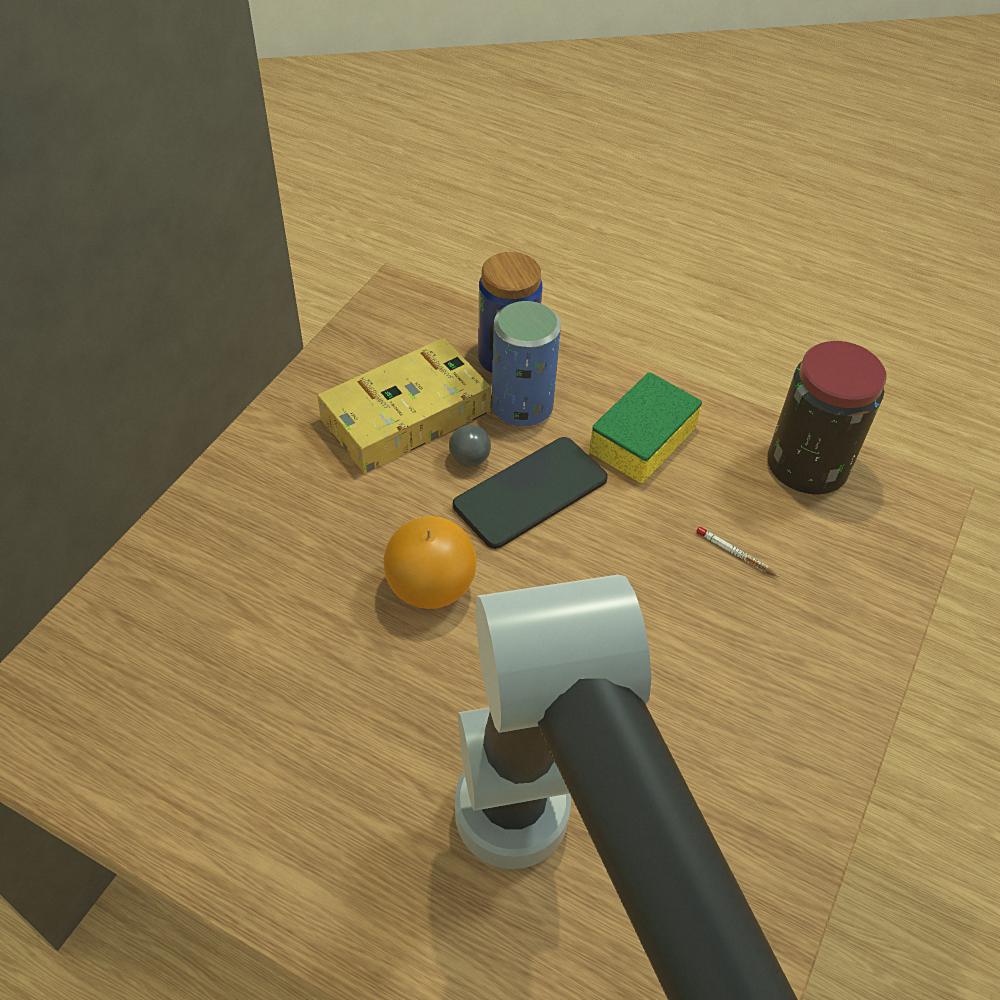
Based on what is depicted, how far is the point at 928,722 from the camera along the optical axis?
1834mm

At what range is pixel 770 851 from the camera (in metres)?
0.849

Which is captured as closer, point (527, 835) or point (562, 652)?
point (562, 652)

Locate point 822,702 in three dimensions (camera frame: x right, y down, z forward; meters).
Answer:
(0.281, 0.177, 0.933)

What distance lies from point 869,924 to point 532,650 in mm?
1360

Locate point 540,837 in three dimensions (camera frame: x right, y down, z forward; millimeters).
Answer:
(31, 257, 815)

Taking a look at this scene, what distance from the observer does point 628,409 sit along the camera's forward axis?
109.1 centimetres

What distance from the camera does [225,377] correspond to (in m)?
1.367

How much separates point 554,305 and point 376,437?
1.492 m

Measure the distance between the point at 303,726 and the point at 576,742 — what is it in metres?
0.452

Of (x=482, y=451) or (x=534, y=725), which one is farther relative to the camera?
(x=482, y=451)

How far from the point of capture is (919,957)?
159.1 cm

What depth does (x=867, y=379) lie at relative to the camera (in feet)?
3.230

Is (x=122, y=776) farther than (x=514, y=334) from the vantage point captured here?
No

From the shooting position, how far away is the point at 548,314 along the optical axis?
105.6 centimetres

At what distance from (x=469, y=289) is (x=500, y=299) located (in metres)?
1.449

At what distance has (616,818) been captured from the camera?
495 millimetres

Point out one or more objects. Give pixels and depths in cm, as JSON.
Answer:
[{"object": "box", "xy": [404, 404], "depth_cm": 108.9}, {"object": "can", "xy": [525, 363], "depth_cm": 105.0}]
